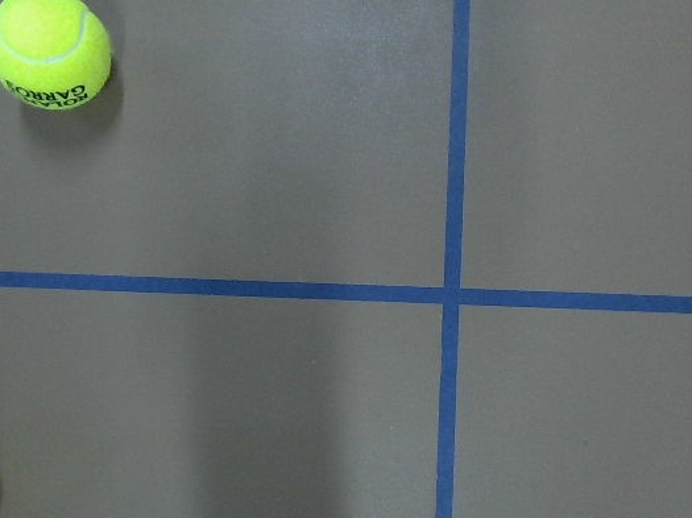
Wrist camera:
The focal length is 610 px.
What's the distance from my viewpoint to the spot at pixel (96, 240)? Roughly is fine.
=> roughly 15 inches
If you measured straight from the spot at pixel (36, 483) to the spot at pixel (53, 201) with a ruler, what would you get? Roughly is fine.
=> roughly 7 inches
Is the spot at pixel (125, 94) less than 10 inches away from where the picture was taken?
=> no
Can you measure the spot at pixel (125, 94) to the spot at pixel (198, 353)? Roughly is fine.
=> roughly 7 inches
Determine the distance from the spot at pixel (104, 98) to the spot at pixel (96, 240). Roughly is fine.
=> roughly 4 inches
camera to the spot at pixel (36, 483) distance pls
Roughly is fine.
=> roughly 15 inches
